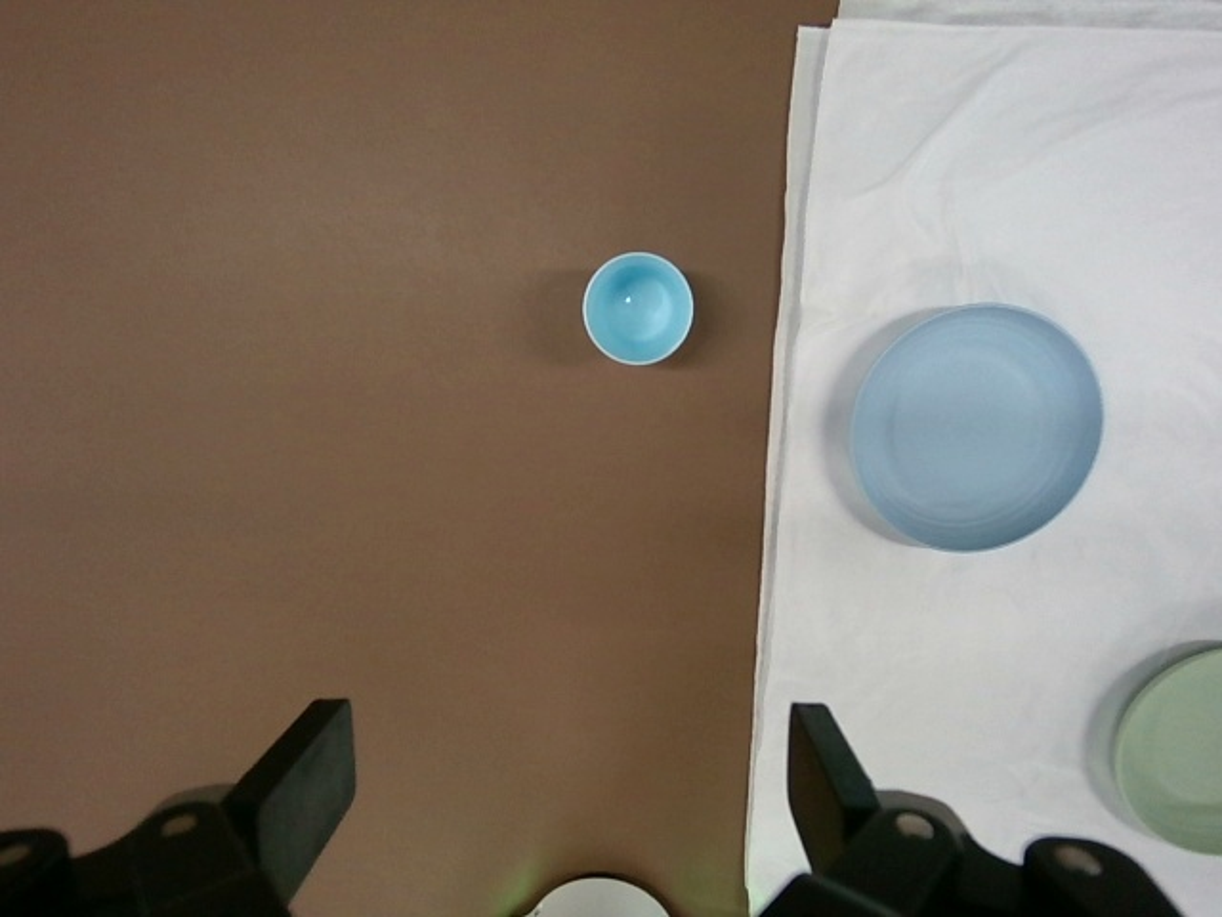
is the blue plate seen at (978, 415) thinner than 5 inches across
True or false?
False
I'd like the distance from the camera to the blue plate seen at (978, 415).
Approximately 23.5 inches
